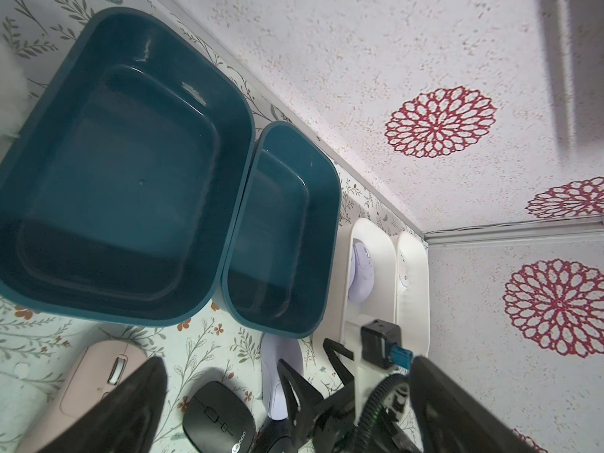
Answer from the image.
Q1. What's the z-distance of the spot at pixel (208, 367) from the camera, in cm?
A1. 29.6

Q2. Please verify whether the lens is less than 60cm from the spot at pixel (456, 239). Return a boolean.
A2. False

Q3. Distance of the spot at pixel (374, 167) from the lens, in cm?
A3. 60.7

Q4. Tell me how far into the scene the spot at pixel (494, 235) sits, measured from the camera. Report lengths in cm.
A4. 75.1

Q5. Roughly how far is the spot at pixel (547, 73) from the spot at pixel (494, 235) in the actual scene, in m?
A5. 0.494

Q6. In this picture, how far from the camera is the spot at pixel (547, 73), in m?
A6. 0.361

